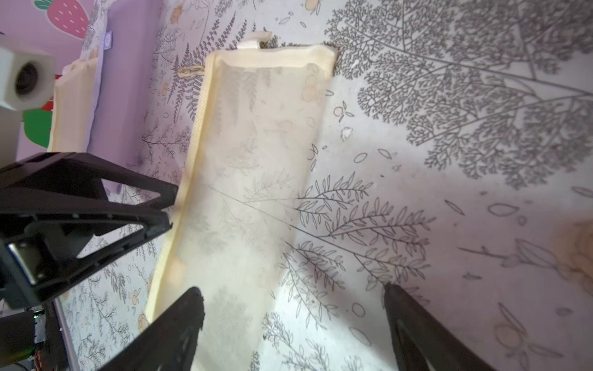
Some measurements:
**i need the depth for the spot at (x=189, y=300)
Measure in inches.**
3.4

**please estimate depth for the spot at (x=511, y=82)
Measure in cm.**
8.5

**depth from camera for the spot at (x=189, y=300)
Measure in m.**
0.085

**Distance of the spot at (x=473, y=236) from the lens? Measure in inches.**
3.4

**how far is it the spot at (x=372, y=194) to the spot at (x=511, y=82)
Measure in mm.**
70

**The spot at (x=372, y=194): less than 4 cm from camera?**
no

